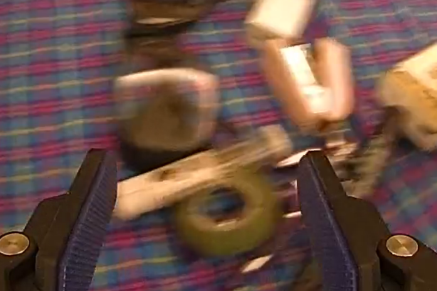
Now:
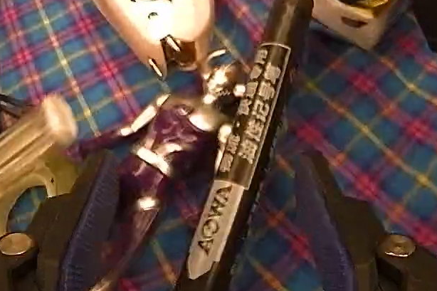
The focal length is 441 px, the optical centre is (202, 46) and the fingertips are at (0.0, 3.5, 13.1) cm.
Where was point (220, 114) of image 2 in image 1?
[345, 168]
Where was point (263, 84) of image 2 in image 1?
[376, 159]
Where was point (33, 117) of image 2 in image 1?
[255, 138]
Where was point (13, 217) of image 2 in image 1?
[208, 205]
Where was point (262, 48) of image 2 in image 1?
[378, 137]
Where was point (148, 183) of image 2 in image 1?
[295, 201]
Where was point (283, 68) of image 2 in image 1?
[390, 153]
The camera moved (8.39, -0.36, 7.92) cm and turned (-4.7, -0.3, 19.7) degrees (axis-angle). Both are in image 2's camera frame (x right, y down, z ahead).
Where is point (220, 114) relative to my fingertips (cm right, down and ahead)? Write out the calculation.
In image 1: (345, 168)
Lens distortion: too large to triangulate
Depth ≈ 14.0 cm
Right of the camera = (x - centre x) × depth / focal length = (220 - 202) × 14.0 / 441 = 0.6 cm
Down from the camera = (y - centre y) × depth / focal length = (114 - 46) × 14.0 / 441 = 2.2 cm
Offset = (right, down, depth) - fingertips = (0.6, 2.2, 14.0) - (0.0, 3.5, 13.1) = (0.6, -1.3, 0.9) cm
Between the fingers? maybe
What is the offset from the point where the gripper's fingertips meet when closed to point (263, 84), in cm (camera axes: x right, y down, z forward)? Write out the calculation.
In image 1: (376, 159)
Lens distortion: too large to triangulate
Depth ≈ 13.2 cm
Right of the camera = (x - centre x) × depth / focal length = (263 - 202) × 13.2 / 441 = 1.8 cm
Down from the camera = (y - centre y) × depth / focal length = (84 - 46) × 13.2 / 441 = 1.1 cm
Offset = (right, down, depth) - fingertips = (1.8, 1.1, 13.2) - (0.0, 3.5, 13.1) = (1.8, -2.4, 0.1) cm
Between the fingers? no
